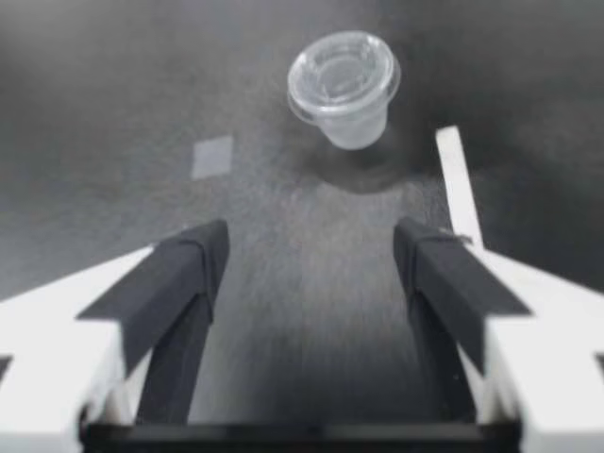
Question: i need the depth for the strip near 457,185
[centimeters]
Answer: The depth of the strip near 457,185 is 23.2 cm.

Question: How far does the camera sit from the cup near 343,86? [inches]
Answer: From where the picture was taken, the cup near 343,86 is about 9.0 in away.

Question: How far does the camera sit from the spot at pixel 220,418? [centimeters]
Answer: The depth of the spot at pixel 220,418 is 20.7 cm.

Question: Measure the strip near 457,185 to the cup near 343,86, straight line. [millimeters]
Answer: The straight-line distance between the strip near 457,185 and the cup near 343,86 is 58 mm.

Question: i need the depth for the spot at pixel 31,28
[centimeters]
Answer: From where the picture was taken, the spot at pixel 31,28 is about 38.1 cm away.

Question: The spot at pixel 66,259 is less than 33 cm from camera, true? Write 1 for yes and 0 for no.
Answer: 1

